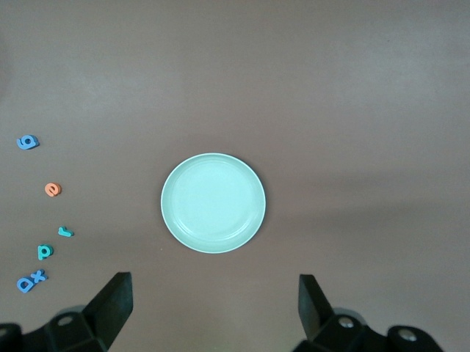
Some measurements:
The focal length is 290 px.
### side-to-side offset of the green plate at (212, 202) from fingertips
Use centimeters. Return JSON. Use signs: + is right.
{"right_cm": -3.3}

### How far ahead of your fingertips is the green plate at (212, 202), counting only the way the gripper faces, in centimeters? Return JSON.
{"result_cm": 39.5}

